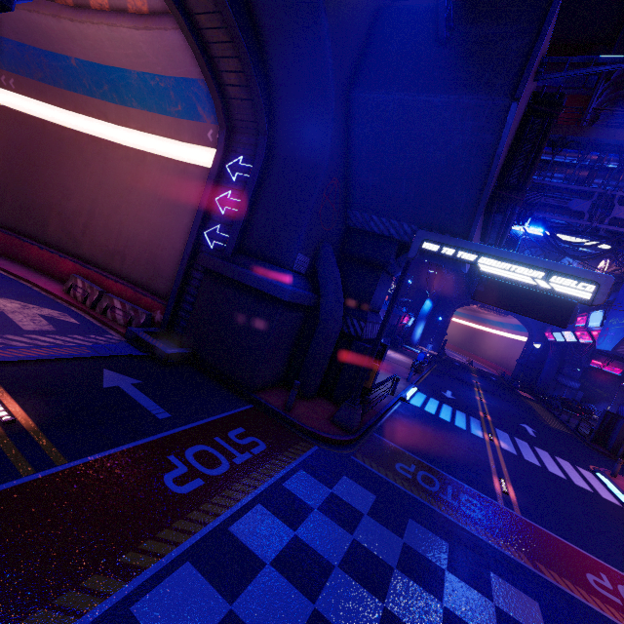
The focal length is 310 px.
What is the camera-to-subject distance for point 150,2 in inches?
424

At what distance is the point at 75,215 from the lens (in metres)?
16.5

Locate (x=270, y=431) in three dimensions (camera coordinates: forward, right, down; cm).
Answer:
(927, -123, 355)

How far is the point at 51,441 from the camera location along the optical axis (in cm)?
600

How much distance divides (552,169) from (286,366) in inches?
916

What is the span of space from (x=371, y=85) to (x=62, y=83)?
15930mm

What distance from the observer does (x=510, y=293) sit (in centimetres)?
916

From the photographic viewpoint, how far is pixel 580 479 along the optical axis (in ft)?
50.6

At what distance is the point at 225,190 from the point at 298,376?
807cm

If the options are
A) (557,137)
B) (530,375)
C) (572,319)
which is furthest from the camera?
(530,375)

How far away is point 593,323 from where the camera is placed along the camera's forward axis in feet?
99.6

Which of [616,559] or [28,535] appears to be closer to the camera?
[28,535]

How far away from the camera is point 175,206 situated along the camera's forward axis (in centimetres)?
1458

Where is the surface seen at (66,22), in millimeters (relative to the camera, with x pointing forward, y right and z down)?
(12719, -9996, -11785)

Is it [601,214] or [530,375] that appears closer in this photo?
[601,214]

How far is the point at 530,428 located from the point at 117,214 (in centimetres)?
2997

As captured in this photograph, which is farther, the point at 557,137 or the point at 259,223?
the point at 557,137

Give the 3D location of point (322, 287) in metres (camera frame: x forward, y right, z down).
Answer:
(12.12, 0.40, -0.97)

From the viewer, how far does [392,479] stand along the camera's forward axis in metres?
9.11

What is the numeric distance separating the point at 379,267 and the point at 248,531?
34.9 ft

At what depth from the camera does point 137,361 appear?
10.6m

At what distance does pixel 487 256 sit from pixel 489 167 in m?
2.68

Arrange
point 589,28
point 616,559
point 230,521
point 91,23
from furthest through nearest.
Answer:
1. point 589,28
2. point 91,23
3. point 616,559
4. point 230,521
